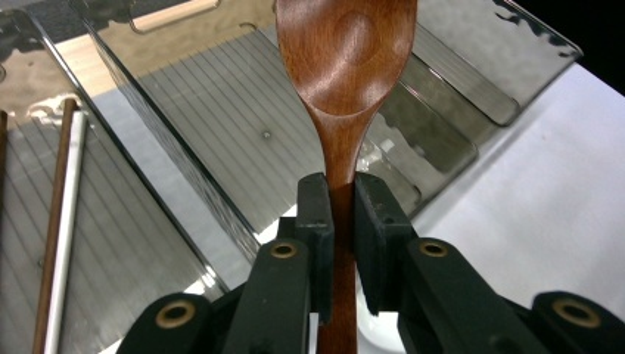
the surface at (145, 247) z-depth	218 mm
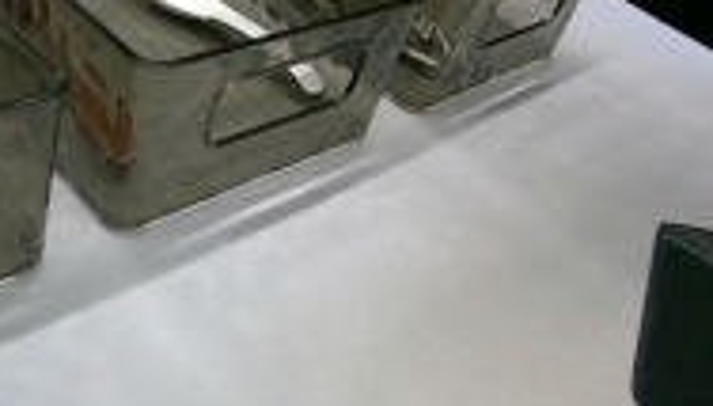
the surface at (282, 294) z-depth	308 mm
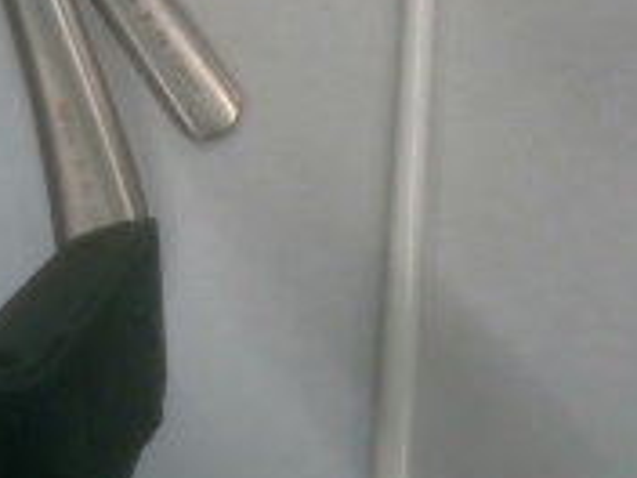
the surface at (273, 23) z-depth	156 mm
